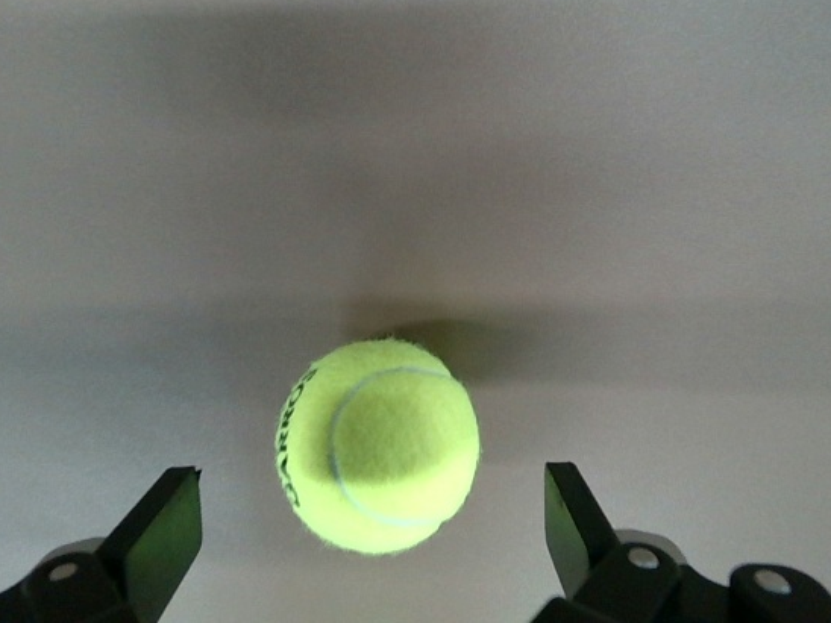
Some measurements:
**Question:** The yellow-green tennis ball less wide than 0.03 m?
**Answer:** No.

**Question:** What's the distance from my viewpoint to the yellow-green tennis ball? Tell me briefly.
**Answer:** 0.168 m.

